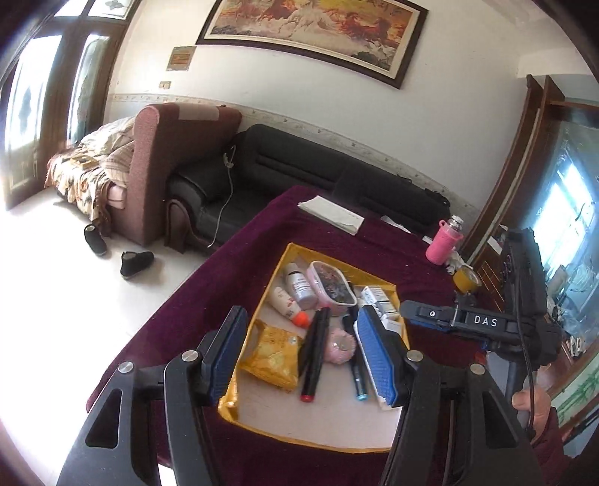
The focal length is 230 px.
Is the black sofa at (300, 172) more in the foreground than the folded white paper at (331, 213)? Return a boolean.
False
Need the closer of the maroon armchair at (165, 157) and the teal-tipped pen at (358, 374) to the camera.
teal-tipped pen
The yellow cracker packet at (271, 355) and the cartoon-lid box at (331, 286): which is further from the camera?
cartoon-lid box
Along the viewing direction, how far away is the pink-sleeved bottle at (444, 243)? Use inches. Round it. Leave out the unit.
26
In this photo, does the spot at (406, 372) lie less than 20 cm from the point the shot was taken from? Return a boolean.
True
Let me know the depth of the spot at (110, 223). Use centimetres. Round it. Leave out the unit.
115
